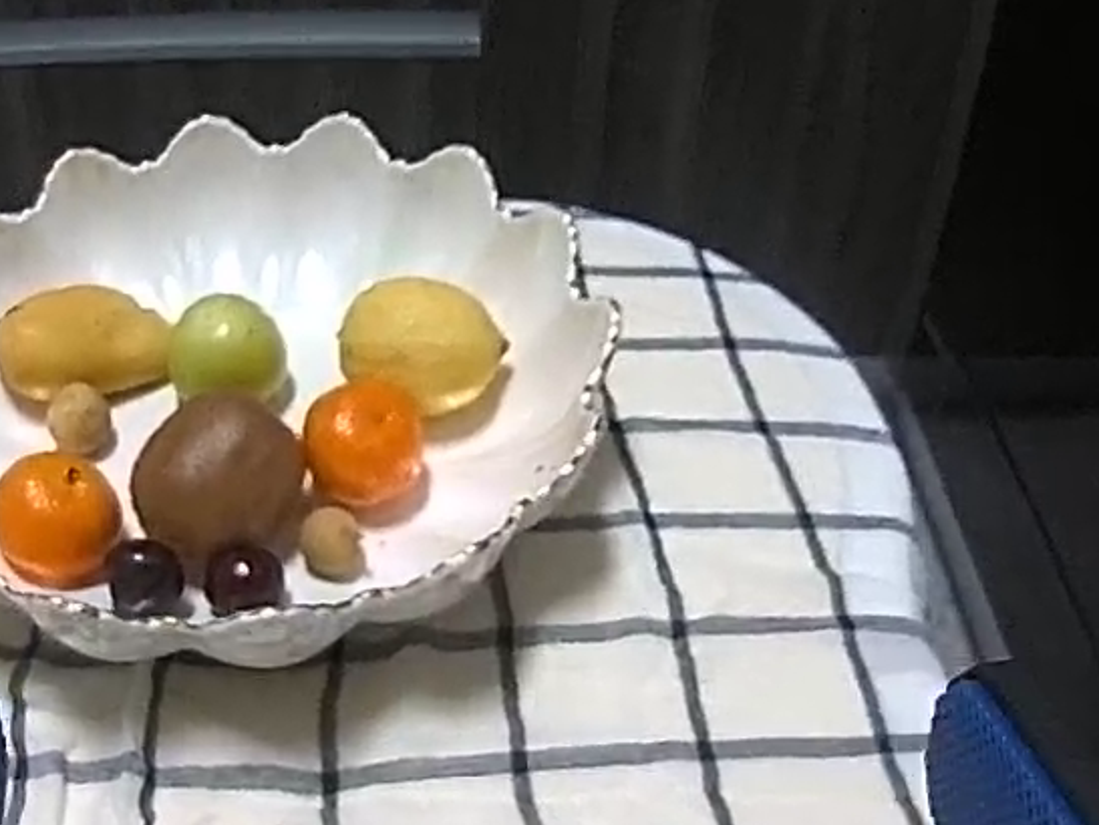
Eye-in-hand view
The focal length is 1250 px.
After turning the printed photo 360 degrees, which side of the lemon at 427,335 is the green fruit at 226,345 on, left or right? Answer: left
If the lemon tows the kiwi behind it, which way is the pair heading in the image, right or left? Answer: right
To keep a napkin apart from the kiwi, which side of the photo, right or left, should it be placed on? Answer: right
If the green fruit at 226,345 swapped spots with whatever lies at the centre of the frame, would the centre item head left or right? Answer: left
